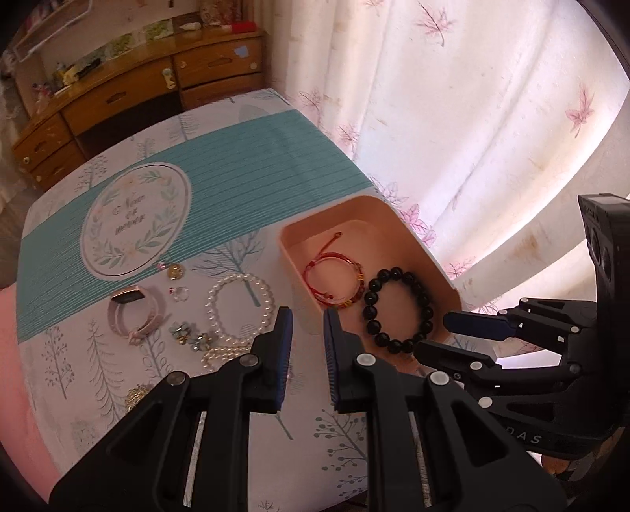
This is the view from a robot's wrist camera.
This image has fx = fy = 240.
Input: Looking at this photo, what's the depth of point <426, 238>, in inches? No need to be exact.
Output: 16 in
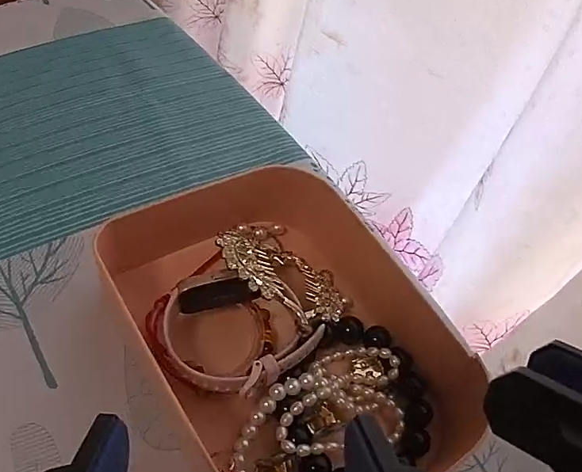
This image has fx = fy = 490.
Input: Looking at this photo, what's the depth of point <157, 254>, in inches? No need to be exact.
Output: 10 in
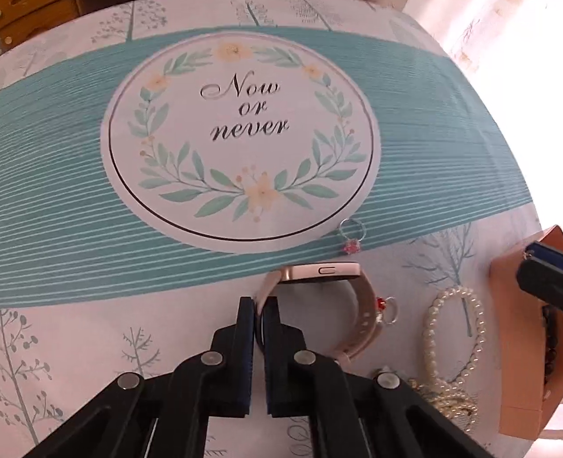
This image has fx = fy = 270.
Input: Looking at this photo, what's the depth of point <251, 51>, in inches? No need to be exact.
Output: 8 in
